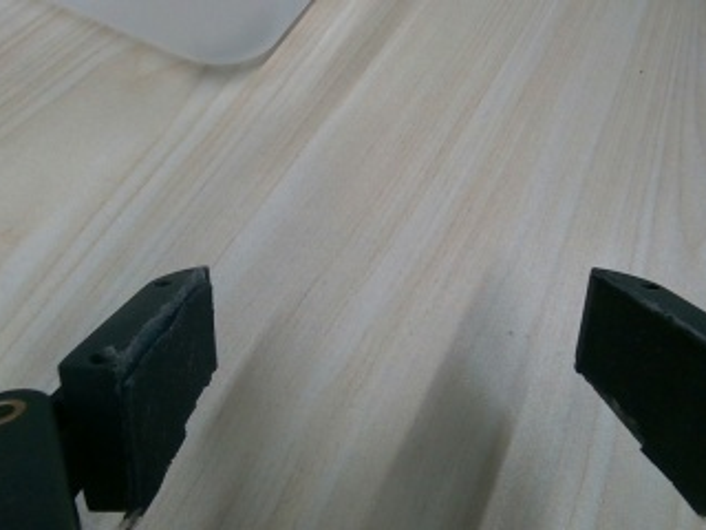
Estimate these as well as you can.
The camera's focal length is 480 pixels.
Input: What distance separates the surface at x=512, y=244 from the camera?
A) 3in B) 6in C) 1in
Output: B) 6in
Input: How much is the distance from the surface at x=38, y=204 to the surface at x=512, y=244?
A) 9in B) 14in C) 24in D) 5in
Output: D) 5in
Input: What distance is the surface at x=188, y=504 from the camera at?
A) 4in B) 1in C) 7in D) 2in
Output: A) 4in
Input: Verify: the surface at x=38, y=204 has smaller depth from the camera than the surface at x=204, y=308.
A) No B) Yes
Output: A) No
Input: Compute the depth of the surface at x=362, y=345 in camera coordinates.
A) 9in B) 5in
Output: B) 5in
Input: What is the direct line distance between the surface at x=345, y=230 and the surface at x=188, y=504, in inches?
Output: 3in
